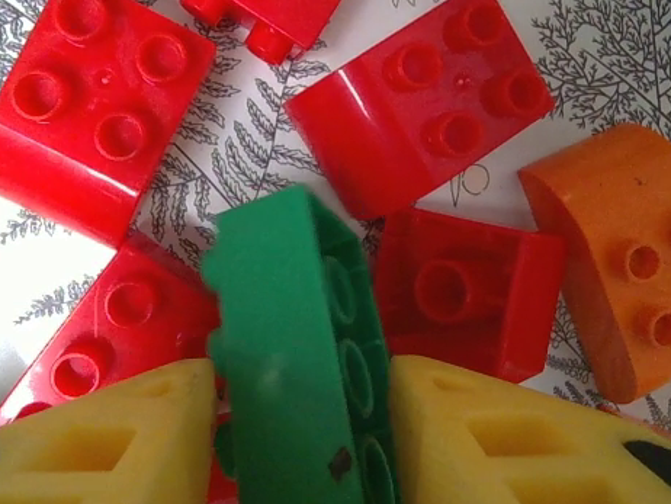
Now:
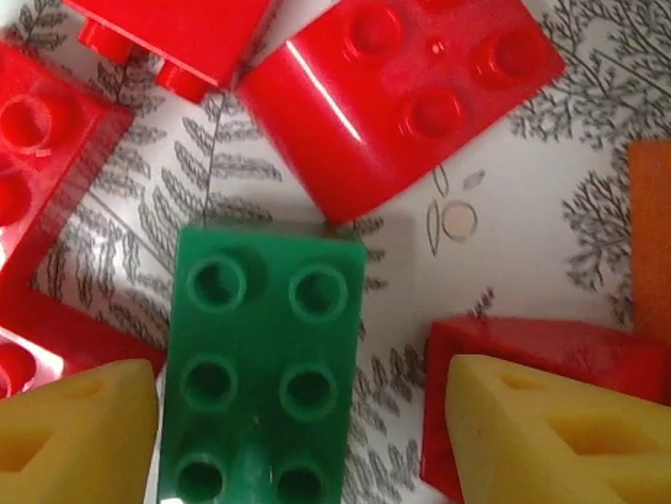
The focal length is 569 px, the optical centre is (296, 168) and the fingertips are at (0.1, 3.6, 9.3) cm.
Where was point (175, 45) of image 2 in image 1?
[272, 12]
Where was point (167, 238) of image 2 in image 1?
[235, 182]
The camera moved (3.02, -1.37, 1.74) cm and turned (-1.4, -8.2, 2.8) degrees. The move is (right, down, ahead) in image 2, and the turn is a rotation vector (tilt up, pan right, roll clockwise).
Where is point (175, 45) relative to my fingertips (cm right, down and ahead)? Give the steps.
In image 1: (272, 12)
Lens distortion: small
Without the rotation = (272, 12) rotated by (1.4, 8.2, -2.8) degrees = (346, -4)
Parallax in x = 346 - 175 = 171 px
Pixels from centre = 346 - 296 = 50 px
Depth = (focal length * move right - pixels from centre * move ahead) / parallax = (569 * 3.02 - 50 * 1.74) / 171 = (1718.38 - 87) / 171 = 1631.38 / 171 = 9.5 cm
Right of the camera = (x - centre x) * depth / focal length = (175 - 296) * 9.5 / 569 = -2.0 cm
Down from the camera = (y - centre y) * depth / focal length = (45 - 168) * 9.5 / 569 = -2.1 cm
From the fingertips = (right, down, depth) - fingertips = (-2.0, -2.1, 9.5) - (0.1, 3.6, 9.3) = (-2.1, -5.7, 0.2) cm
Would the fingertips close on that exact spot? no
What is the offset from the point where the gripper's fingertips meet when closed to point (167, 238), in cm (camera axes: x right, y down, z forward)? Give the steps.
In image 1: (235, 182)
Lens distortion: small
Without the rotation = (235, 182) rotated by (1.4, 8.2, -2.8) degrees = (317, 169)
Parallax in x = 317 - 167 = 150 px
Pixels from centre = 317 - 296 = 21 px
Depth = (focal length * move right - pixels from centre * move ahead) / parallax = (569 * 3.02 - 21 * 1.74) / 150 = (1718.38 - 36.54) / 150 = 1681.84 / 150 = 11.2 cm
Right of the camera = (x - centre x) * depth / focal length = (167 - 296) * 11.2 / 569 = -2.5 cm
Down from the camera = (y - centre y) * depth / focal length = (238 - 168) * 11.2 / 569 = 1.4 cm
From the fingertips = (right, down, depth) - fingertips = (-2.5, 1.4, 11.2) - (0.1, 3.6, 9.3) = (-2.6, -2.2, 1.9) cm
Would the fingertips close on that exact spot? no
